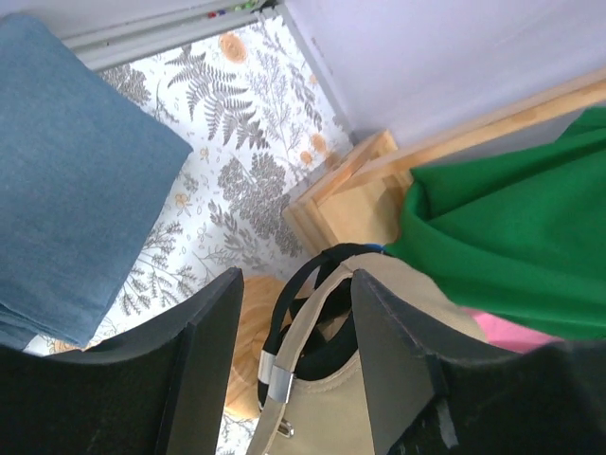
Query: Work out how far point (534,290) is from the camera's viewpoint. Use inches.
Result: 15.7
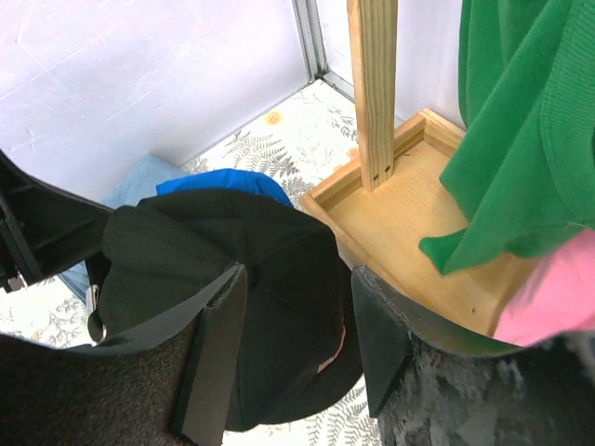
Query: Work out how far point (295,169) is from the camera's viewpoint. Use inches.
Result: 23.0
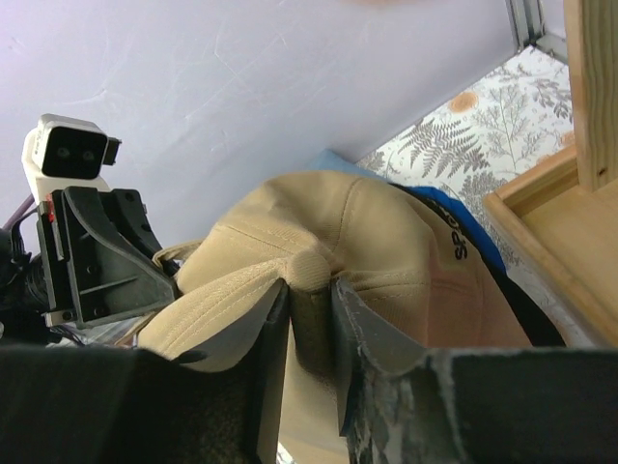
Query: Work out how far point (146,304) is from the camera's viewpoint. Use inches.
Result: 9.5
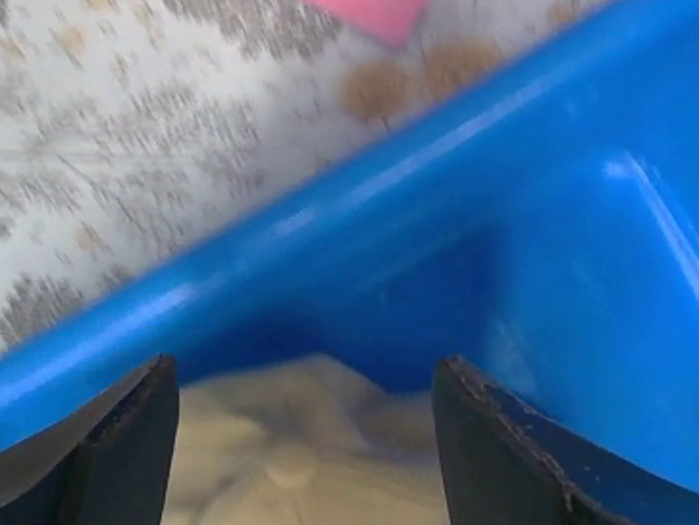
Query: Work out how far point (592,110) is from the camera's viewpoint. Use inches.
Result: 10.5
